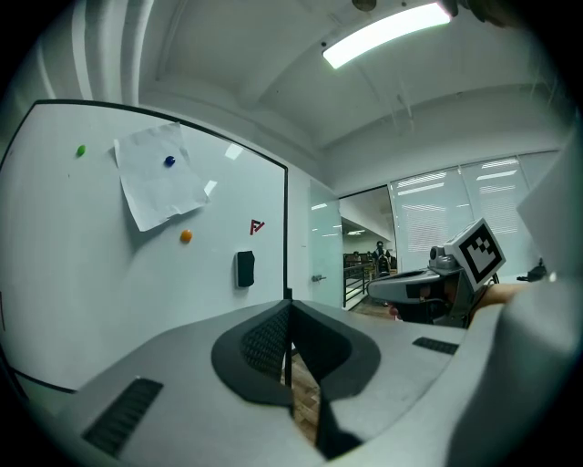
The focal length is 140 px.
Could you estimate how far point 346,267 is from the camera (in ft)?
8.202

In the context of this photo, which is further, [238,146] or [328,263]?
[328,263]

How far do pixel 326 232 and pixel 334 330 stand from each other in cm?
214.0

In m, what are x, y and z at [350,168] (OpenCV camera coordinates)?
(1.103, -1.227, 2.341)

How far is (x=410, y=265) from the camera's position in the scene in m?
1.574

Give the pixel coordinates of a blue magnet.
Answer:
(168, 160)

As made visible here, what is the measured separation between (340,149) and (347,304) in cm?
341.6

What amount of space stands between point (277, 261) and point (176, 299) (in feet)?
1.222

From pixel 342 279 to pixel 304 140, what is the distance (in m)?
2.641

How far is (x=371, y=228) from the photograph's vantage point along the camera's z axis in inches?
91.61

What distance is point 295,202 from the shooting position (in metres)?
1.738

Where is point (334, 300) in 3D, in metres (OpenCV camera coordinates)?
(0.706, 1.104, 2.072)

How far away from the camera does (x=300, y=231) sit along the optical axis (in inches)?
67.67

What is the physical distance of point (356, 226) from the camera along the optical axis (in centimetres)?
253.8

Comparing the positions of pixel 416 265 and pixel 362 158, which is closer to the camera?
pixel 416 265

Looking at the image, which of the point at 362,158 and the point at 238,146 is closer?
the point at 238,146

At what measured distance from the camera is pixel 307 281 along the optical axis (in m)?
1.674

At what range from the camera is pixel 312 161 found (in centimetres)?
244.0
